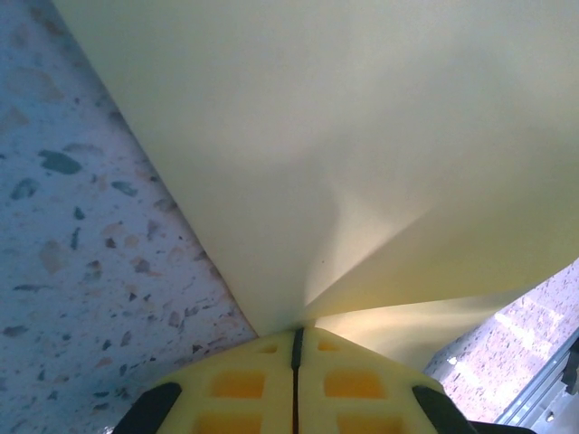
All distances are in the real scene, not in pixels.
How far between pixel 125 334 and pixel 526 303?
0.661ft

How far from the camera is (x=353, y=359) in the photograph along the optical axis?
0.071 m

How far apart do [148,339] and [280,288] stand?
30 mm

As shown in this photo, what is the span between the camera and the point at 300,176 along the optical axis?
77 millimetres

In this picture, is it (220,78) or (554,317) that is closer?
(220,78)

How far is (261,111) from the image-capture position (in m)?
0.067

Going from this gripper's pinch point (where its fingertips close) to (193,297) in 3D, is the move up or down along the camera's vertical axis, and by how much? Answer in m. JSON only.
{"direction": "up", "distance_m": 0.018}

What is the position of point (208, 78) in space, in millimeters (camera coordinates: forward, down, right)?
(59, -23, -14)

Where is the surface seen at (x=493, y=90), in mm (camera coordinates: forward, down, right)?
(109, -39, 63)

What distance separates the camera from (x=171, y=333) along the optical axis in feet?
0.232

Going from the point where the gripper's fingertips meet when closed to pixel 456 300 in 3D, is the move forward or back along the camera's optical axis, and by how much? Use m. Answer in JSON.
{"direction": "forward", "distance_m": 0.044}

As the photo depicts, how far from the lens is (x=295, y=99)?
0.231 ft

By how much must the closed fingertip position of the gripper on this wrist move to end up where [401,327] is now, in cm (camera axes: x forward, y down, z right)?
(2.8, 0.4, 3.7)

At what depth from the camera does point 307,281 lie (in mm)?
88

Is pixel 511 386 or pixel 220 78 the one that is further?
pixel 511 386

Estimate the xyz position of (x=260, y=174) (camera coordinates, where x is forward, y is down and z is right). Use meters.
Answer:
(0.071, -0.008, -0.006)

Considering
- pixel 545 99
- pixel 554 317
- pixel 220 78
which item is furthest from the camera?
pixel 554 317

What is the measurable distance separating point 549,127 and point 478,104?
51 millimetres

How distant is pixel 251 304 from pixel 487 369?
171 millimetres

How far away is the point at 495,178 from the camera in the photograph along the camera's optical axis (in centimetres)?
12.4

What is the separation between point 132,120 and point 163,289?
0.031 m

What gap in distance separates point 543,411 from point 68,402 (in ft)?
1.234

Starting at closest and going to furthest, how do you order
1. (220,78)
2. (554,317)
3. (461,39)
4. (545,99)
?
(220,78), (461,39), (545,99), (554,317)

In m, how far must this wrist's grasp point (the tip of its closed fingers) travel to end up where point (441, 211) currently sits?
0.062

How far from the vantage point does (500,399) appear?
0.739ft

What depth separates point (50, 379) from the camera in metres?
0.060

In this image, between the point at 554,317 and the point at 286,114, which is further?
the point at 554,317
